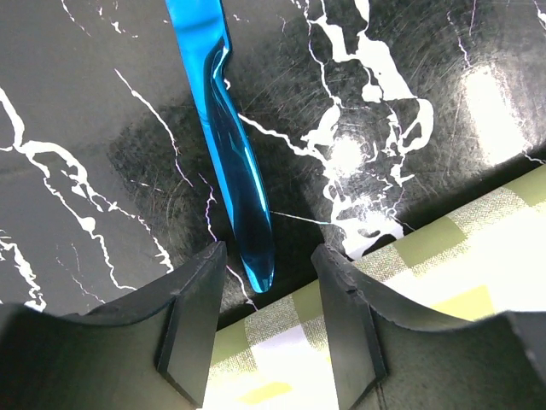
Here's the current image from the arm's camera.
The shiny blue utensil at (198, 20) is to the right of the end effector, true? No.
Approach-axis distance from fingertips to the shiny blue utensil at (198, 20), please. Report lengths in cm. 5.3 cm.
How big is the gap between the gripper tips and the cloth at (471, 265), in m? 0.082 m.
